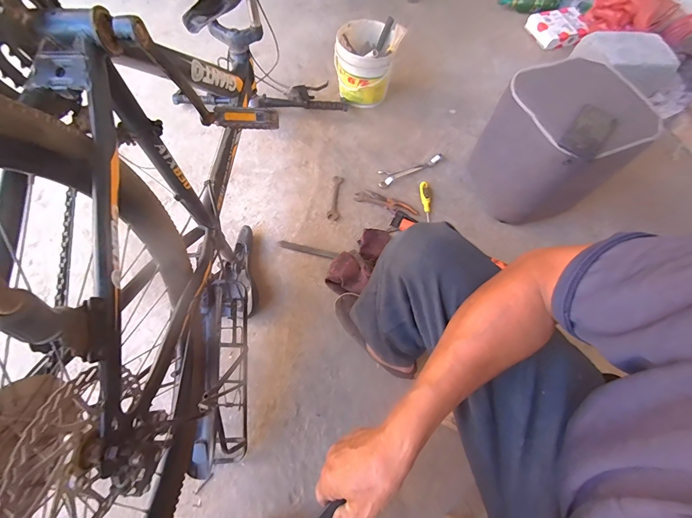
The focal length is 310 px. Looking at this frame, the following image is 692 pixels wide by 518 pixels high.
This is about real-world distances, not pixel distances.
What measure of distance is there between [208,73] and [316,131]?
1.724 ft

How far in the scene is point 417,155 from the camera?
3.511 feet

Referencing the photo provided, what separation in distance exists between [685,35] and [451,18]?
849 mm

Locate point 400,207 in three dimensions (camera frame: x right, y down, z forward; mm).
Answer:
(171, -163, 973)

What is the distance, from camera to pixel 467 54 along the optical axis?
4.043 feet

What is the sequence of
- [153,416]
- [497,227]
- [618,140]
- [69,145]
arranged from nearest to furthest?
[69,145], [153,416], [618,140], [497,227]

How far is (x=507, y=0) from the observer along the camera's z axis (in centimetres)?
141.0

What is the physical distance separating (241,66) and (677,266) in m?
0.97

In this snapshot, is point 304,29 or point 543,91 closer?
point 543,91

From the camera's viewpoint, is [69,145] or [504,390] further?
[504,390]

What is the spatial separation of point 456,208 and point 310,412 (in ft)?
2.42

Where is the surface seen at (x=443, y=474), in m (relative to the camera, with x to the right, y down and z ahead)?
(0.212, 0.470, 0.674)

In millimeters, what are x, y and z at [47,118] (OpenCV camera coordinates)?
(-267, -126, 277)

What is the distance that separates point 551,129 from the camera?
683 millimetres

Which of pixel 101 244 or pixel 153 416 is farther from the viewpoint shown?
pixel 153 416

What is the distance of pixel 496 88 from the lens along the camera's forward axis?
3.756ft

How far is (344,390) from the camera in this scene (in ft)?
2.47

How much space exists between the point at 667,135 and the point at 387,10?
1.20m

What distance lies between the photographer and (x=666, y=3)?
1.07 m

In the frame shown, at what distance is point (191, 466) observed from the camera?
2.002ft

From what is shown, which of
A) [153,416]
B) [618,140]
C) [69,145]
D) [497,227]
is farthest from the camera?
[497,227]

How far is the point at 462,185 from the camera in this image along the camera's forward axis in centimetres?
103.3

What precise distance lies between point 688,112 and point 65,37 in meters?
1.63
